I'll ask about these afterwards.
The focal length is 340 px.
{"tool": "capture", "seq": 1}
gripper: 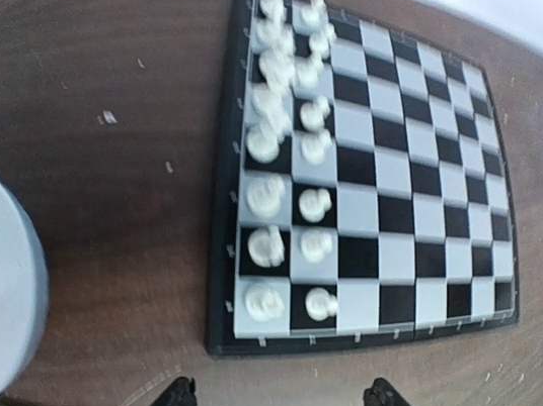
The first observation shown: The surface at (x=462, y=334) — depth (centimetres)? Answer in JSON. {"value_cm": 22.5}
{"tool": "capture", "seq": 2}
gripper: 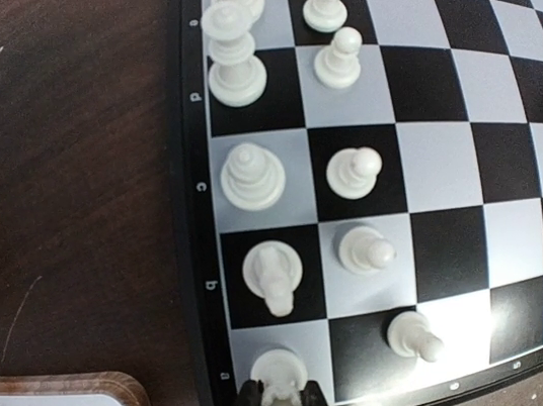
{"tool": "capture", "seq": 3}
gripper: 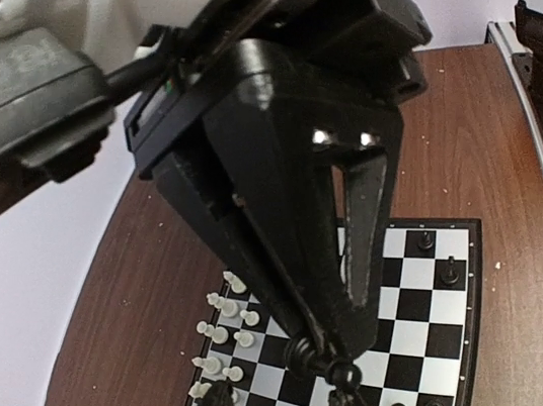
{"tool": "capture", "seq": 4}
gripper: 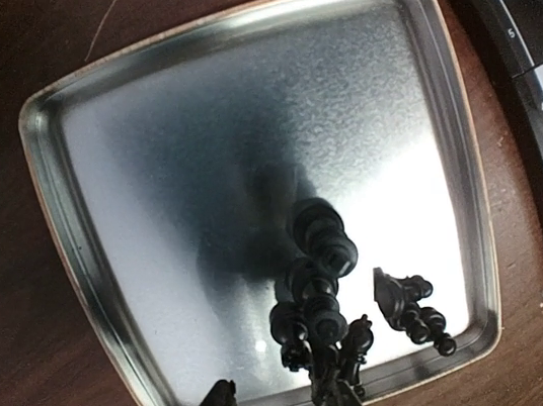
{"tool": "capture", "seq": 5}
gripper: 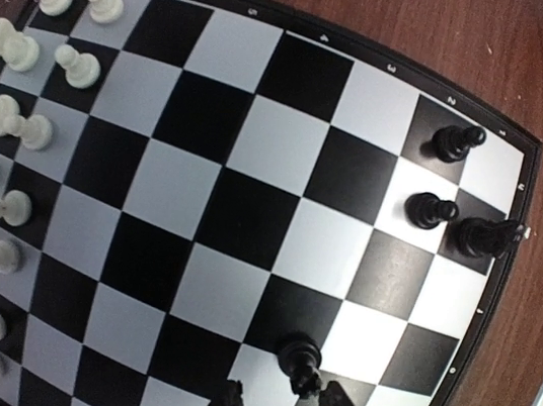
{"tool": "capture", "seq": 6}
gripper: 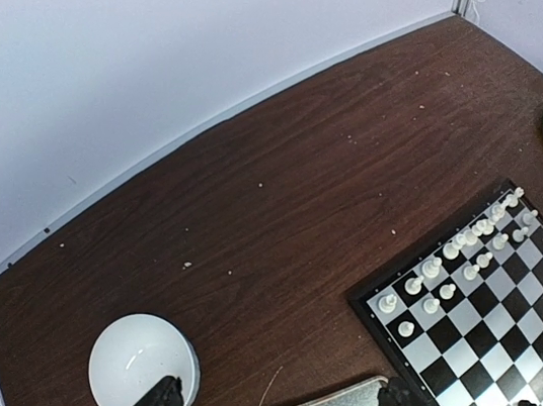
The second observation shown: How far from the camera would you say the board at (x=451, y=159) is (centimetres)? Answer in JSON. {"value_cm": 11.0}
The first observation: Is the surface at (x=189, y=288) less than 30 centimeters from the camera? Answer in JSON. {"value": true}
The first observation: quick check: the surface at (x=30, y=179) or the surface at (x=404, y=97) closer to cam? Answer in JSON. {"value": "surface at (x=30, y=179)"}
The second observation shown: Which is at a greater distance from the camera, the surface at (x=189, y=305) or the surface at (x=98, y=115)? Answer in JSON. {"value": "surface at (x=98, y=115)"}
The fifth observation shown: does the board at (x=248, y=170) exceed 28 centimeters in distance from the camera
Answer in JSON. {"value": false}
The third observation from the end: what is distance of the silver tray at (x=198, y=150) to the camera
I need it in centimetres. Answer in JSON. {"value_cm": 12.5}
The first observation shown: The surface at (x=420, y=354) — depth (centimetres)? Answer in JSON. {"value_cm": 22.9}
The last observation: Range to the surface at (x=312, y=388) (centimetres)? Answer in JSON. {"value_cm": 31.5}
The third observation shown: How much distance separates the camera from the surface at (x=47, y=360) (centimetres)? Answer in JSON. {"value_cm": 48.3}
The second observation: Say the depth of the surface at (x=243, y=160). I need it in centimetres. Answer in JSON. {"value_cm": 7.6}
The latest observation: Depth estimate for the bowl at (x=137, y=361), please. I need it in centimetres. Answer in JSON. {"value_cm": 32.4}
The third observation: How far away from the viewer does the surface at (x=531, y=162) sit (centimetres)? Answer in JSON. {"value_cm": 31.4}
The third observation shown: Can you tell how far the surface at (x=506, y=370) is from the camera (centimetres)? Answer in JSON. {"value_cm": 22.3}
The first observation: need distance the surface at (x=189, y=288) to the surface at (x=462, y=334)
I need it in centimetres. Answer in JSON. {"value_cm": 20.8}
